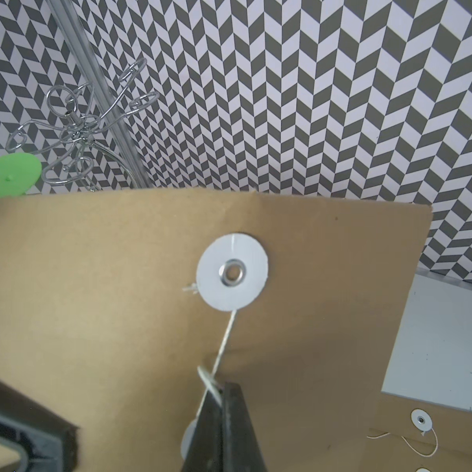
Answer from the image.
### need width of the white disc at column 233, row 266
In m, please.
0.023 meters

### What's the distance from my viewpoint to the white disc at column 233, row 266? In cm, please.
8.0 centimeters

